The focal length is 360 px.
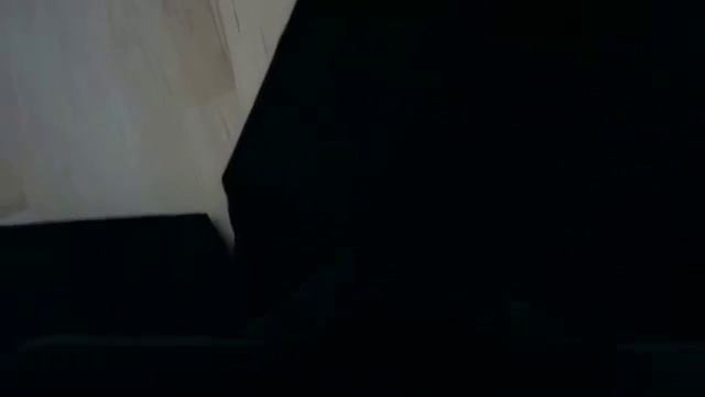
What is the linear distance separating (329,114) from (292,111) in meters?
0.01

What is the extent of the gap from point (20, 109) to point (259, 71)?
0.10m

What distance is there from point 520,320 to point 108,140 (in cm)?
15.8

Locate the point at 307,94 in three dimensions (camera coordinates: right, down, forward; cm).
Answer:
(-1.9, -4.3, 14.4)

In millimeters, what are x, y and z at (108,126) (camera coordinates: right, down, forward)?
(-100, -30, 144)

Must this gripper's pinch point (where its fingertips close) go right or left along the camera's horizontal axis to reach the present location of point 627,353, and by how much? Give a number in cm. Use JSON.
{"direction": "right", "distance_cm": 1.8}

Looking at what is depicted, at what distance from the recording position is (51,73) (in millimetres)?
149

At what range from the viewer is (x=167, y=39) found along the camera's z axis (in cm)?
15.1

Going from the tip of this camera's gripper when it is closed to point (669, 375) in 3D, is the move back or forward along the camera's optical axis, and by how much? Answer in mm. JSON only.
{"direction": "back", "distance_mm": 74}

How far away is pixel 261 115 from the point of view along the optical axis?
5.64 inches

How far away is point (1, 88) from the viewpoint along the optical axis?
5.84 inches

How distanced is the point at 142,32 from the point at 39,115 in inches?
2.13

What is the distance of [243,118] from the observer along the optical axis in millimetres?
143

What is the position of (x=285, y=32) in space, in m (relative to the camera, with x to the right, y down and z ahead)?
(-0.028, -0.070, 0.148)

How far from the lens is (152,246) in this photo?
13.7cm

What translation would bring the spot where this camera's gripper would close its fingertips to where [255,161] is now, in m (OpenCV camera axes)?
(-0.049, -0.034, 0.031)

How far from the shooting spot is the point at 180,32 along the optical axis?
151 millimetres

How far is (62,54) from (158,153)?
0.209 feet

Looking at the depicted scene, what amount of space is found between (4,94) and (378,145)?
15.7 cm

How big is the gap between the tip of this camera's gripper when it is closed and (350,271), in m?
0.03

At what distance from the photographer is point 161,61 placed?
149 millimetres

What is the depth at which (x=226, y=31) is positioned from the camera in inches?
5.93
